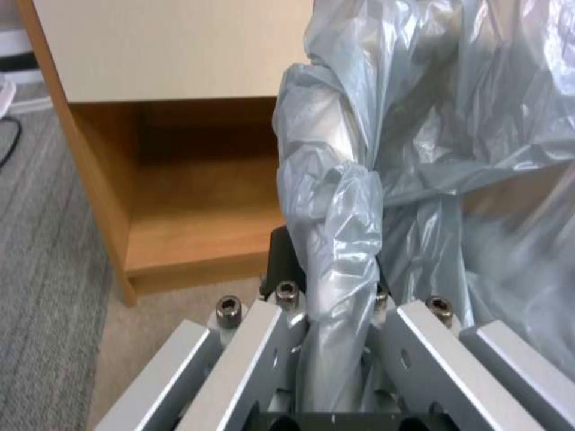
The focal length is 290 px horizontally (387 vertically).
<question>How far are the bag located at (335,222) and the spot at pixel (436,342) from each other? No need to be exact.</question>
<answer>40 millimetres.</answer>
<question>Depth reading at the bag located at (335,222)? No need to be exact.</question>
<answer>99 millimetres.</answer>
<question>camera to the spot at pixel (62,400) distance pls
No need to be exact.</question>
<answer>390 millimetres.</answer>
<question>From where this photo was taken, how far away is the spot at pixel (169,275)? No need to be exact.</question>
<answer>469 millimetres.</answer>
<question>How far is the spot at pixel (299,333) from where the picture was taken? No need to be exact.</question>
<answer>97 millimetres.</answer>
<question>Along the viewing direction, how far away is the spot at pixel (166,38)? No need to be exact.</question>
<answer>270 millimetres.</answer>
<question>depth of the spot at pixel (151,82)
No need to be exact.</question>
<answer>289 millimetres.</answer>
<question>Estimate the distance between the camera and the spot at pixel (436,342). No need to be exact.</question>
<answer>75 millimetres.</answer>
